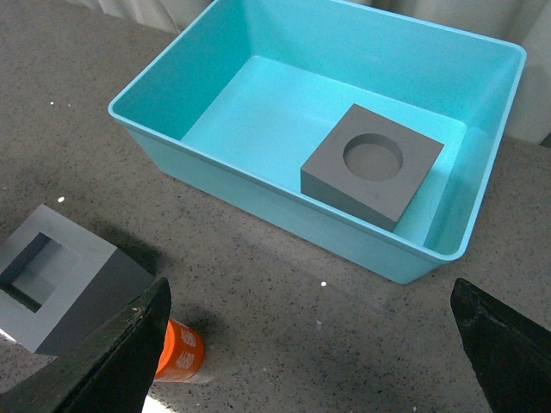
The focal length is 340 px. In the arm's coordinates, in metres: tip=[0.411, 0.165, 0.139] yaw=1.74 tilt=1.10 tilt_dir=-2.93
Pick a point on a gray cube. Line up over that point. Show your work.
Gray cube: at (65, 280)
Where the gripper would land: (305, 380)
Gap right in the picture ≈ -0.171 m
Gap up in the picture ≈ 0.055 m
Picture right, in the arm's axes = (cos(yaw), sin(yaw)) = (cos(1.74), sin(1.74)) = (-0.168, 0.986)
Picture up, in the arm's axes = (-sin(yaw), cos(yaw)) = (-0.986, -0.168)
Move = gap right * picture right + gap up * picture up = -0.171 * (-0.168, 0.986) + 0.055 * (-0.986, -0.168) = (-0.026, -0.178) m
New position = tip + move = (0.411, 0.165) + (-0.026, -0.178) = (0.385, -0.013) m
Distance to move = sqrt((-0.026)^2 + (-0.178)^2) = 0.180 m
Lined up before moving (within 0.02 m)? 0.180 >= 0.02, so no
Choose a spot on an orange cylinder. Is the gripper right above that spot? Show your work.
Orange cylinder: at (182, 356)
Where the gripper would land: (305, 380)
Gap right in the picture ≈ -0.089 m
Gap up in the picture ≈ 0.009 m
Picture right, in the arm's axes = (cos(yaw), sin(yaw)) = (cos(1.74), sin(1.74)) = (-0.168, 0.986)
Picture up, in the arm's axes = (-sin(yaw), cos(yaw)) = (-0.986, -0.168)
Move = gap right * picture right + gap up * picture up = -0.089 * (-0.168, 0.986) + 0.009 * (-0.986, -0.168) = (0.006, -0.089) m
New position = tip + move = (0.411, 0.165) + (0.006, -0.089) = (0.417, 0.076) m
Distance to move = sqrt(0.006^2 + (-0.089)^2) = 0.089 m
Lined up (within 0.02 m)? 0.089 >= 0.02, so no
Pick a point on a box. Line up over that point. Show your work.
Box: at (232, 107)
Where the gripper would land: (305, 380)
Gap right in the picture ≈ -0.081 m
Gap up in the picture ≈ 0.310 m
Picture right, in the arm's axes = (cos(yaw), sin(yaw)) = (cos(1.74), sin(1.74)) = (-0.168, 0.986)
Picture up, in the arm's axes = (-sin(yaw), cos(yaw)) = (-0.986, -0.168)
Move = gap right * picture right + gap up * picture up = -0.081 * (-0.168, 0.986) + 0.310 * (-0.986, -0.168) = (-0.292, -0.132) m
New position = tip + move = (0.411, 0.165) + (-0.292, -0.132) = (0.119, 0.033) m
Distance to move = sqrt((-0.292)^2 + (-0.132)^2) = 0.320 m
Lined up before moving (within 0.02 m)? 0.320 >= 0.02, so no
